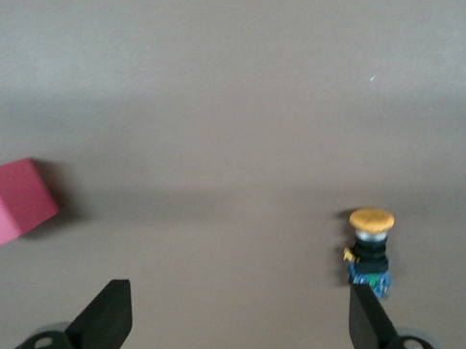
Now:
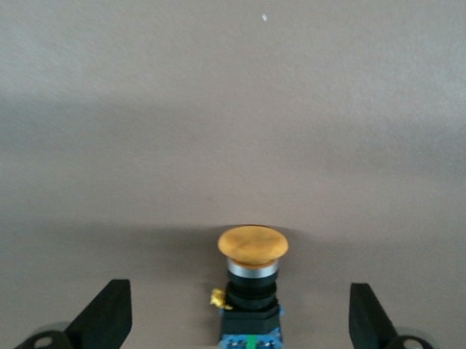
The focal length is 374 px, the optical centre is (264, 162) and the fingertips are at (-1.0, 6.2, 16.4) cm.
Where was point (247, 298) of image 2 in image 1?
[370, 252]
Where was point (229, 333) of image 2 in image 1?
[359, 273]
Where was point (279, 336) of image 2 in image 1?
[389, 276]
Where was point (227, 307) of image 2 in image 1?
[356, 258]
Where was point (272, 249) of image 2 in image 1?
[384, 223]
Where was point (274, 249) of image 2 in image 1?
[385, 223]
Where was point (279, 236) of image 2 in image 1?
[387, 214]
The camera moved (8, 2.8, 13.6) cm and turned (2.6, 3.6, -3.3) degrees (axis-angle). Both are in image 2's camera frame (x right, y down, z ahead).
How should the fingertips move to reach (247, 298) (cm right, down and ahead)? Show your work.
Same point in image 1: (370, 252)
Lens distortion: small
With the camera's turn undone = (370, 252) rotated by (-2.6, -3.6, 3.3) degrees = (340, 274)
Parallax in x = 340 − 247 = 93 px
Pixels from centre = 340 − 264 = 76 px
Depth = (focal length × move right − pixels from centre × move ahead) ÷ parallax = (374 × 8 − 76 × 13.6) ÷ 93 = (2992 − 1033.6) ÷ 93 = 1958.4 ÷ 93 = 21.1 cm
Right of the camera = (x − centre x) × depth ÷ focal length = (247 − 264) × 21.1 ÷ 374 = -1.0 cm
Down from the camera = (y − centre y) × depth ÷ focal length = (298 − 162) × 21.1 ÷ 374 = 7.7 cm
From the fingertips = (right, down, depth) − fingertips = (-1.0, 7.7, 21.1) − (-1.0, 6.2, 16.4) = (0.0, 1.5, 4.7) cm
Between the fingers? no
